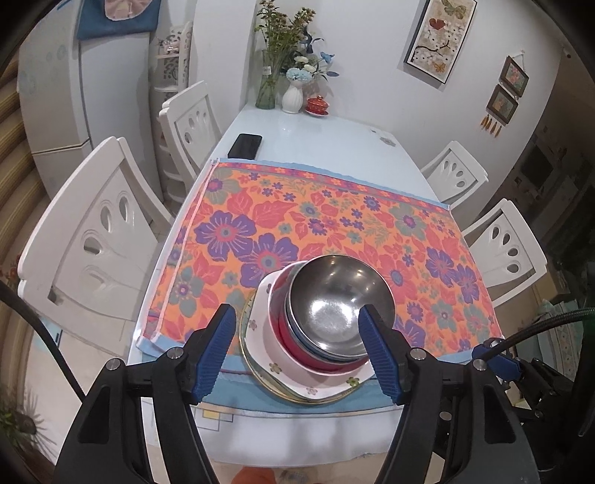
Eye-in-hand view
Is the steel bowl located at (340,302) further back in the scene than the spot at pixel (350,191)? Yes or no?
no
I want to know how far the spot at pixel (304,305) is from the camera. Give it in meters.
The spot at pixel (304,305) appears at a camera distance of 0.227 metres.
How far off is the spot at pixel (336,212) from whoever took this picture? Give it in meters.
The distance between the lens and the spot at pixel (336,212) is 0.511 metres.
